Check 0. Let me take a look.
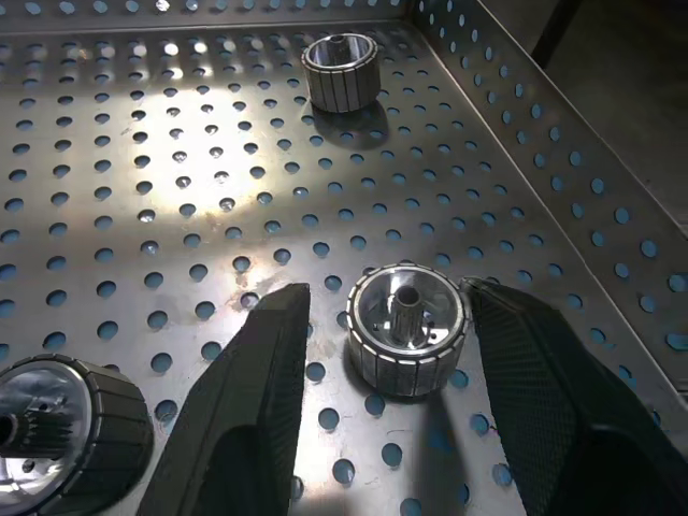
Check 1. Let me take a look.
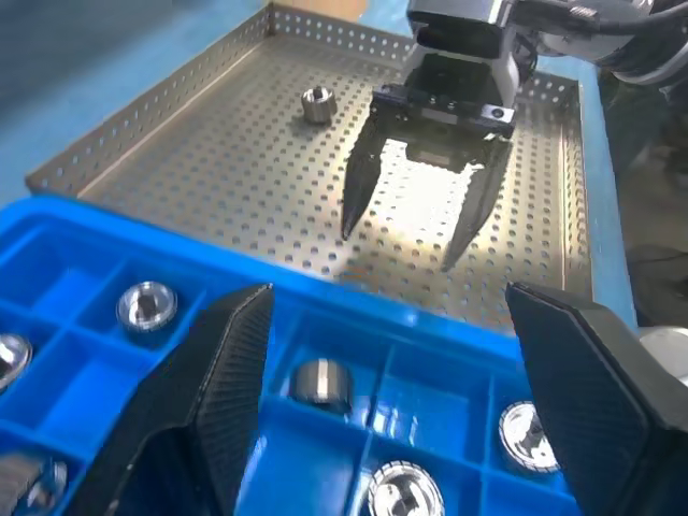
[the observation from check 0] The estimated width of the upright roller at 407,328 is 34mm.
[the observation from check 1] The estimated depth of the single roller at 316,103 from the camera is 415mm.
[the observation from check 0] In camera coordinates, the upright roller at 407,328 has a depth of 121mm.
